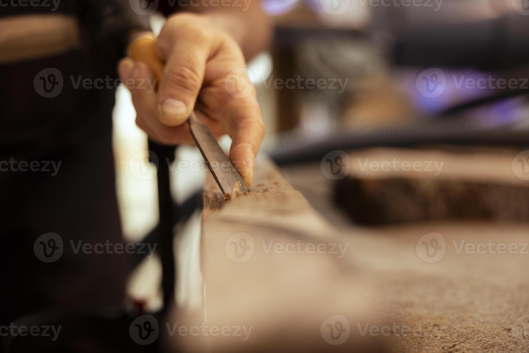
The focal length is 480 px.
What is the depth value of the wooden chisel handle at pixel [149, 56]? ~40.5 cm
